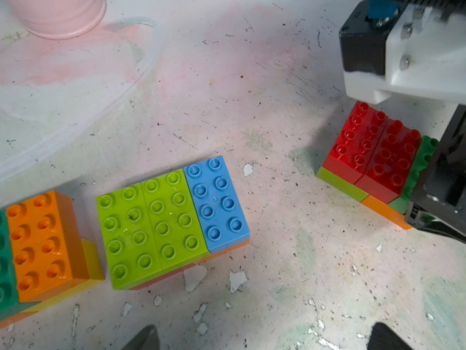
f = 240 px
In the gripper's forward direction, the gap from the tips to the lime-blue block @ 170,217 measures eight centimetres.
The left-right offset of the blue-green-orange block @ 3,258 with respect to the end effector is seventeen centimetres left.
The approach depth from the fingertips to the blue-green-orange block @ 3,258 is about six centimetres.
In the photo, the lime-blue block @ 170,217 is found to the left of the gripper.
